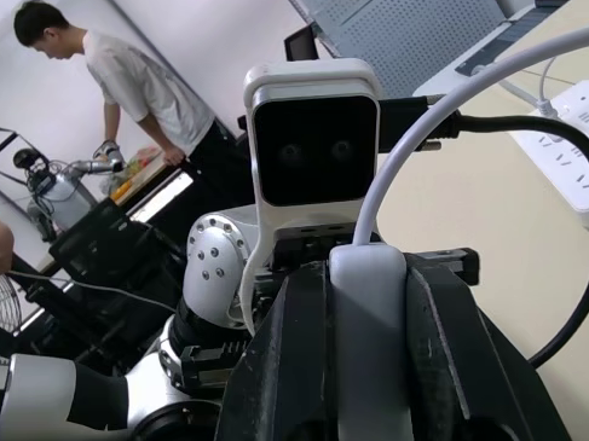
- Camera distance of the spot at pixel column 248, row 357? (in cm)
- About 7.1 cm.
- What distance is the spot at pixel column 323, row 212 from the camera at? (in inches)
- About 6.7 in.
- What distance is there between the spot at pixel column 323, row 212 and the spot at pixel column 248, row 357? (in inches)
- About 4.1 in.
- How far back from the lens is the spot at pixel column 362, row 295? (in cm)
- About 8.4 cm.
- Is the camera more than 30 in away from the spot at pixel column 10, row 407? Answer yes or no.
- No.
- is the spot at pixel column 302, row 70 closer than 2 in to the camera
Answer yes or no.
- No.
